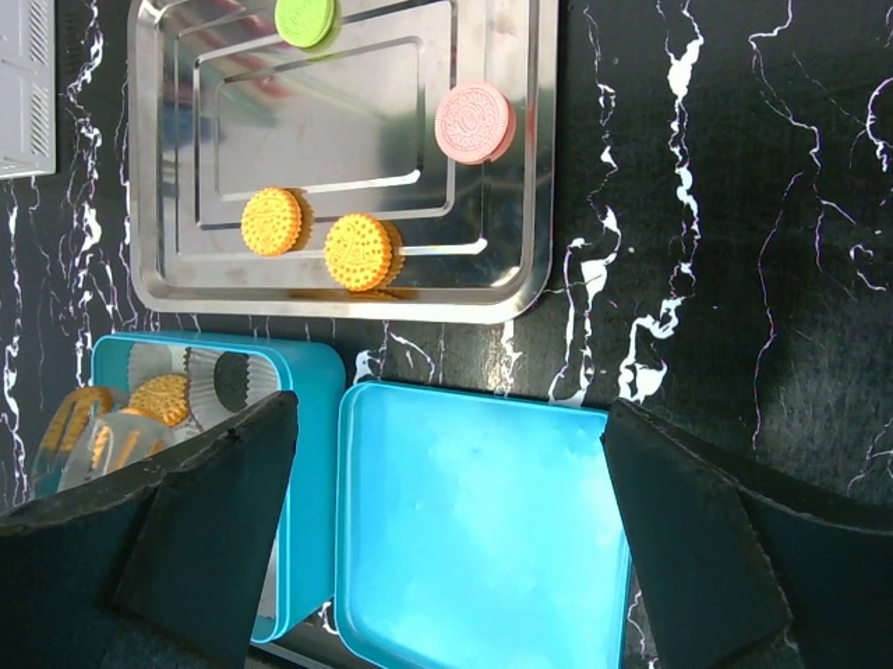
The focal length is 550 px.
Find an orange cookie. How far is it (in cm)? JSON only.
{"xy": [271, 216], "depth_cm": 37.1}
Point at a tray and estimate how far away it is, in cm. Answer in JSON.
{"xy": [240, 112], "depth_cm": 39.5}
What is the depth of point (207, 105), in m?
0.409
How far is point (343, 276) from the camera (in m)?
0.349
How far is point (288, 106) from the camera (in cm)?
37.6
